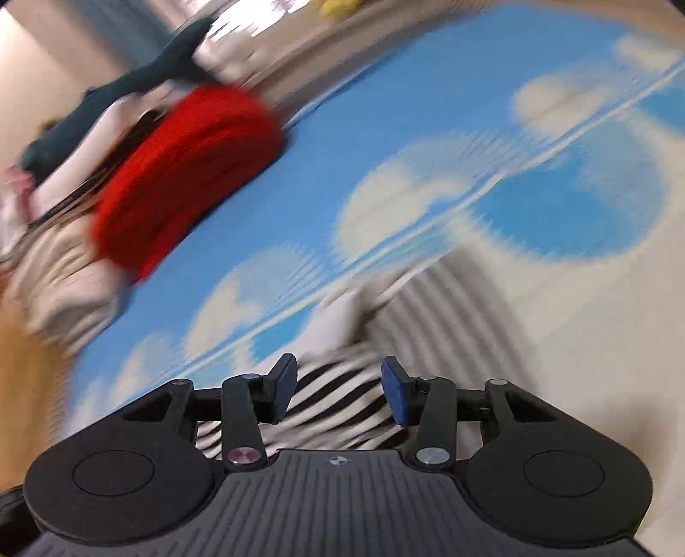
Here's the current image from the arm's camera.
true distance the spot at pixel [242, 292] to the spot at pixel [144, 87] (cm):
70.5
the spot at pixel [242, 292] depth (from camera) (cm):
45.1
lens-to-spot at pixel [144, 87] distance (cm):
63.0
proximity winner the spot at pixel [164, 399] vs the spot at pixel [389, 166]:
spot at pixel [164, 399]
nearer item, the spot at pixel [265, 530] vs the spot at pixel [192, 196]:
spot at pixel [265, 530]
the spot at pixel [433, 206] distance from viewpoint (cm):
33.2
